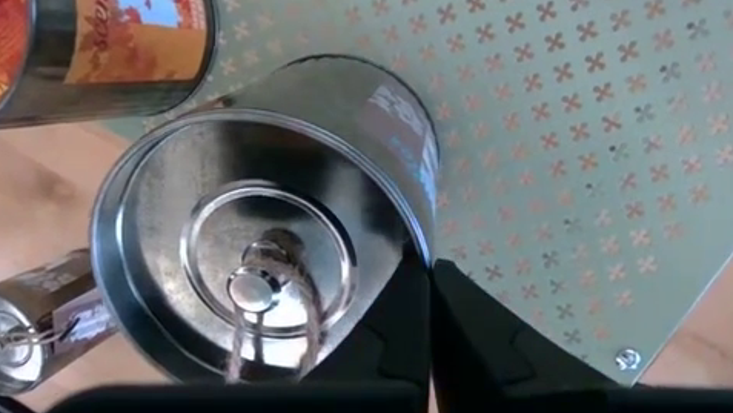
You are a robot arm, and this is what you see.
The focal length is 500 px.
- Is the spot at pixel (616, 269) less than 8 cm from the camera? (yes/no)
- no
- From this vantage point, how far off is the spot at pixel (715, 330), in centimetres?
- approx. 31.4 cm
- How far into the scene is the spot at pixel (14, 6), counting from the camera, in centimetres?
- approx. 14.7 cm
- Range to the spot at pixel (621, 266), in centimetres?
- approx. 18.6 cm
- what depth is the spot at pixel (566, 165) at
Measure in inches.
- approx. 7.2 in
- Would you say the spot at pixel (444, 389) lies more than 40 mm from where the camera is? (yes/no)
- yes
